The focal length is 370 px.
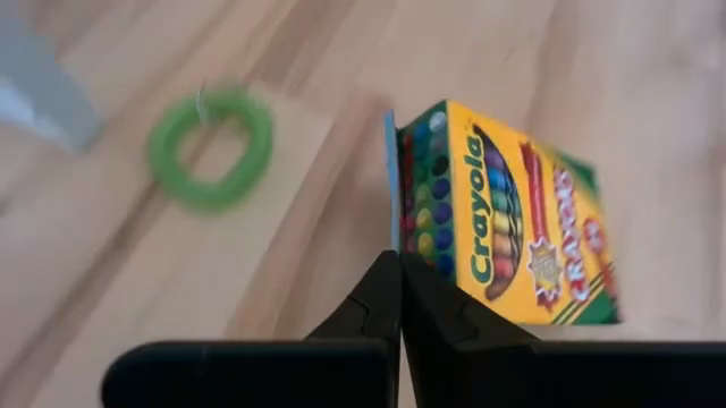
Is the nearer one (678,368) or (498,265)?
(678,368)

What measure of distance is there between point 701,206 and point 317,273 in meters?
0.231

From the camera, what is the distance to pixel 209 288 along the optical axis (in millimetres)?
140

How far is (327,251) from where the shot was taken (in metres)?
0.155

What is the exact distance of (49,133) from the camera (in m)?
0.143

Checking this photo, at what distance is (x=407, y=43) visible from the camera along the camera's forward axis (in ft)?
0.656

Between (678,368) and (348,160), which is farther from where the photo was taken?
(348,160)

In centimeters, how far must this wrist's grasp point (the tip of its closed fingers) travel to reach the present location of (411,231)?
1.6

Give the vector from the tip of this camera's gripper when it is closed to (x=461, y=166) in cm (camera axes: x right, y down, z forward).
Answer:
(2.0, -3.2, 0.7)

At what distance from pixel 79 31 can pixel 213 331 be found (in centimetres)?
14.3

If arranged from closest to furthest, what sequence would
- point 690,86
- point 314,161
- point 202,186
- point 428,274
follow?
point 428,274 → point 202,186 → point 314,161 → point 690,86

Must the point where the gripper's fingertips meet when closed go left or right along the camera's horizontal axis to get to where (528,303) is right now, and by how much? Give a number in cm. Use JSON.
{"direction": "right", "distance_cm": 4.2}

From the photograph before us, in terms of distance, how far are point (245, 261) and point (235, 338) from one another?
29 mm

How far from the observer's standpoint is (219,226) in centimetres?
14.8

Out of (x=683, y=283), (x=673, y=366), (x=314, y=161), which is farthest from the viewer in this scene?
(x=683, y=283)

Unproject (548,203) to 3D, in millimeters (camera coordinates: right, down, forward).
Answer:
(69, -1, 137)

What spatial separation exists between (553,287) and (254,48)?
6.54 inches

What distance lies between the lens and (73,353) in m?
0.124

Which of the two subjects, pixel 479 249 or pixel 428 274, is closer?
pixel 428 274

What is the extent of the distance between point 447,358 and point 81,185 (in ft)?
0.495

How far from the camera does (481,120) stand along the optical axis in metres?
0.128

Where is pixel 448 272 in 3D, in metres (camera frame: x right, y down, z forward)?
(0.024, 0.019, 0.107)

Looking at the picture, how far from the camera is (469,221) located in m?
0.112

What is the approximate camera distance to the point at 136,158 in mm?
148

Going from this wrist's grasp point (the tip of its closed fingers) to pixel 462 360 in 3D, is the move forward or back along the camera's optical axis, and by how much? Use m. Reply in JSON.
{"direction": "back", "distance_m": 0.056}

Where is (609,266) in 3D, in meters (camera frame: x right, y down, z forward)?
(0.101, 0.025, 0.152)
